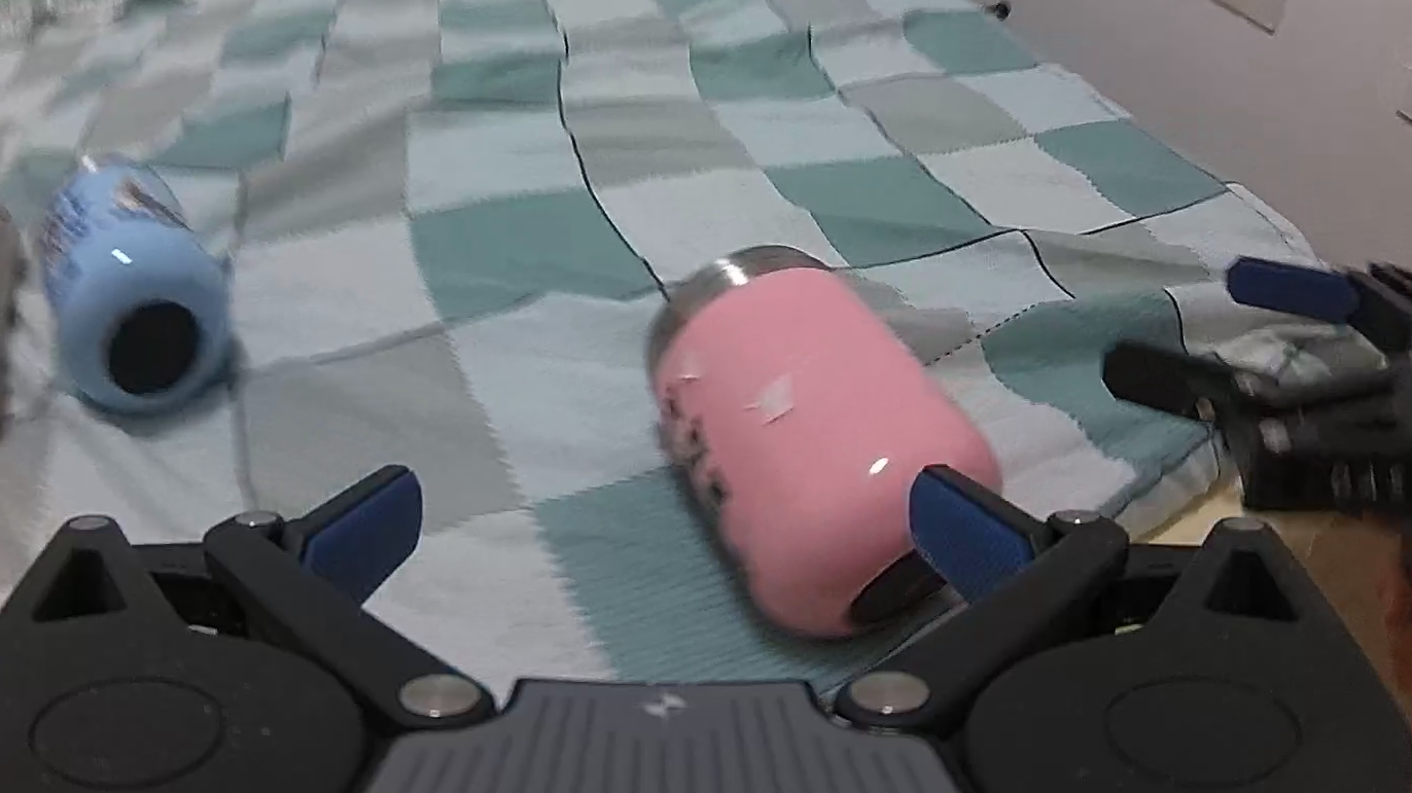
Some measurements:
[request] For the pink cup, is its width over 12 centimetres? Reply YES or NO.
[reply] NO.
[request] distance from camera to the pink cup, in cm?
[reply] 20.8 centimetres.
